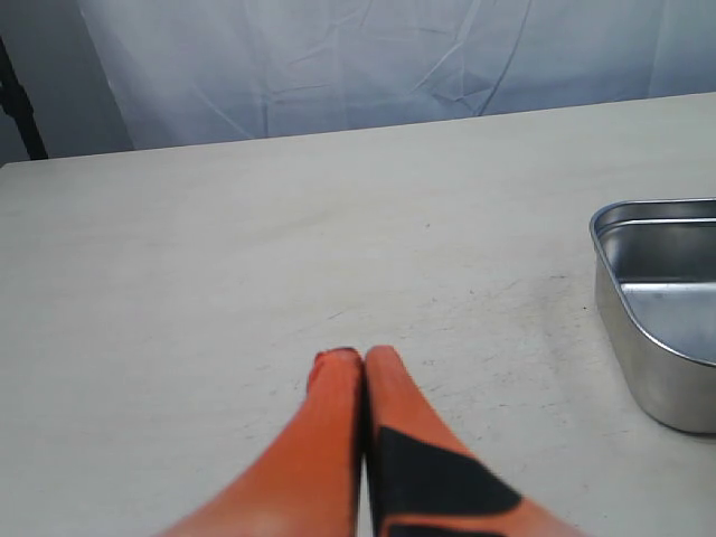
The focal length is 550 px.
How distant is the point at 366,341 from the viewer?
0.366 metres

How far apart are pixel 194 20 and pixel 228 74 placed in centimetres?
6.8

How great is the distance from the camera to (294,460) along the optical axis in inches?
2.94

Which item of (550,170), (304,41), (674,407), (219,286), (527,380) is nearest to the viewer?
(674,407)

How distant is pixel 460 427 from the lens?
0.305 metres

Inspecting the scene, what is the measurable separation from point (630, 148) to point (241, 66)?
44.1 centimetres

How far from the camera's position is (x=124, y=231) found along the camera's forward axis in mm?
514

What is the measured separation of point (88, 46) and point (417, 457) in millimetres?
701

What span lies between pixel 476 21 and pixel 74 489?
594 millimetres

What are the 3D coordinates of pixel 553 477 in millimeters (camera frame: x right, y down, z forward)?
(98, 117, 277)

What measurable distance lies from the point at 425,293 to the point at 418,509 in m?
0.341

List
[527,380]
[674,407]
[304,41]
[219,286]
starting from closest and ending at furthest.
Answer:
[674,407], [527,380], [219,286], [304,41]

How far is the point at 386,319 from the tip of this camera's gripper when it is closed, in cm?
26.3

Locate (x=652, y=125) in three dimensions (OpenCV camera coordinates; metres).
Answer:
(0.315, -0.125, 0.592)

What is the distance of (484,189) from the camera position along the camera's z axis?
518 millimetres

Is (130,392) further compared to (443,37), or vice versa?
(443,37)

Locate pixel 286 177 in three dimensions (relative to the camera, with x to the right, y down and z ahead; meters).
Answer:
(-0.073, -0.069, 0.576)

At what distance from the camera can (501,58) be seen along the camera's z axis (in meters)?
0.666

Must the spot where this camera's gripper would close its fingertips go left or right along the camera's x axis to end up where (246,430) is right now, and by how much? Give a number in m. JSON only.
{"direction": "left", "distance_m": 0.065}

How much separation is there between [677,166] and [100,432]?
52.1 cm

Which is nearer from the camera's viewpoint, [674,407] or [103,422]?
[674,407]

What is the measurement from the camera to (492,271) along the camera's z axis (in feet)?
1.363

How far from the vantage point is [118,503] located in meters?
0.287

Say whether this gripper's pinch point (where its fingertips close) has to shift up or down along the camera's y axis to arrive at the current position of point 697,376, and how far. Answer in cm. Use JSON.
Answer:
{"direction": "down", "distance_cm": 3.0}

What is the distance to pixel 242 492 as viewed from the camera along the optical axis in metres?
0.067

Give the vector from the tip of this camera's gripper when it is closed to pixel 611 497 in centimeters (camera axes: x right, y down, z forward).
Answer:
(12.0, 9.0, 14.7)

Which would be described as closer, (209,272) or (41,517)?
(41,517)
